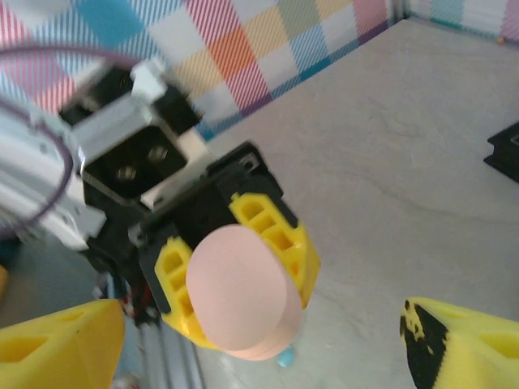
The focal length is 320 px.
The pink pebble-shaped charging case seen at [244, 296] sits 33 millimetres from the gripper's fingertips.
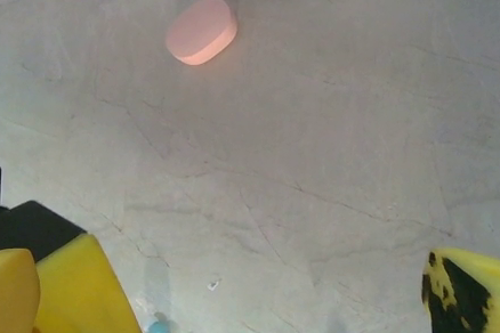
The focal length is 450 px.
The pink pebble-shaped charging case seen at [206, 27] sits 276 millimetres from the gripper's fingertips.
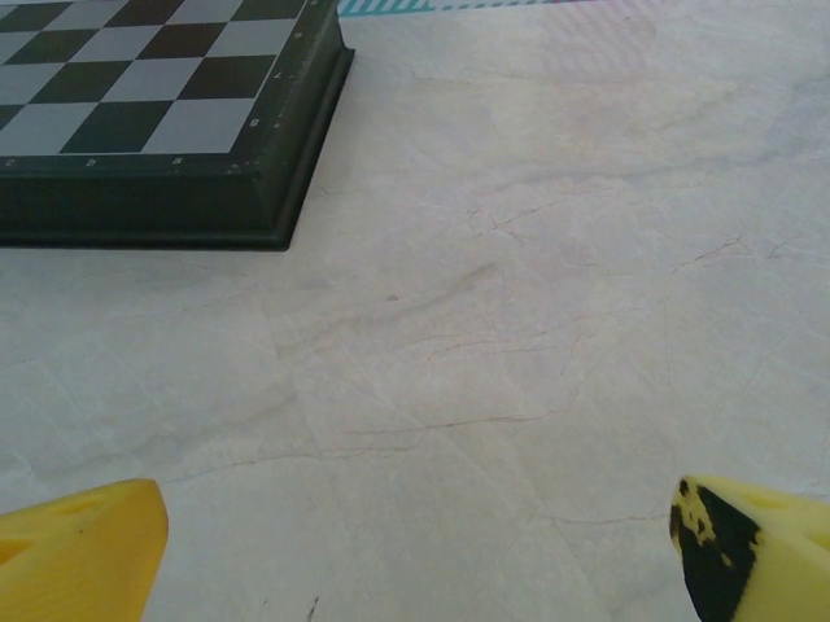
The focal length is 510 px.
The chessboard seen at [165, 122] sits 213 millimetres from the gripper's fingertips.
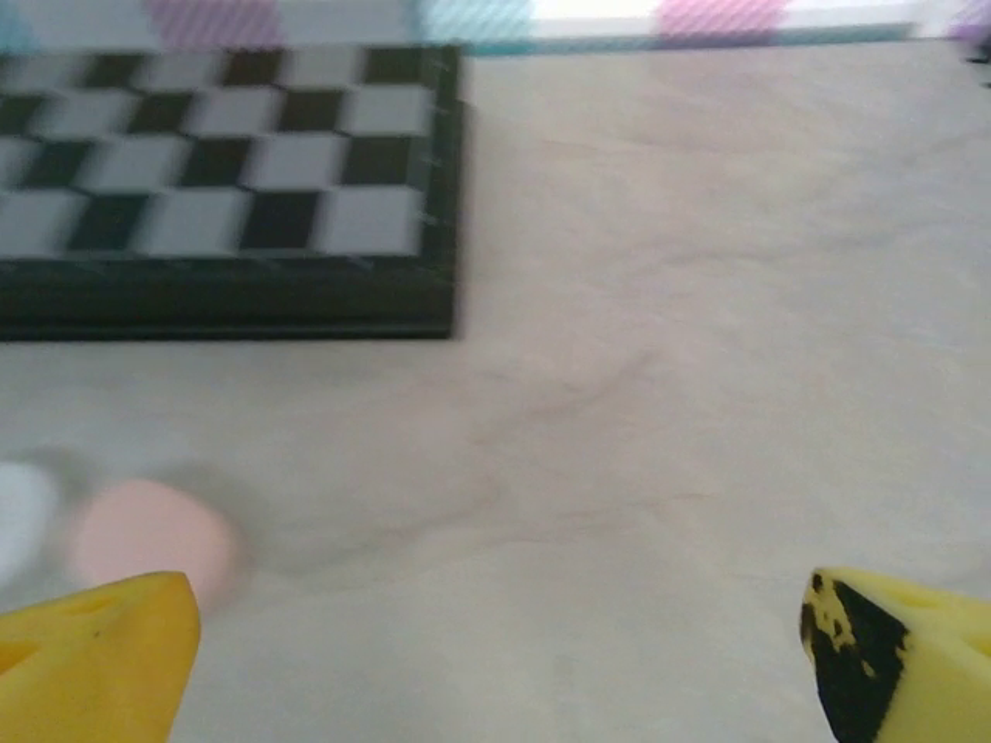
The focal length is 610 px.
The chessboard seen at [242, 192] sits 251 millimetres from the gripper's fingertips.
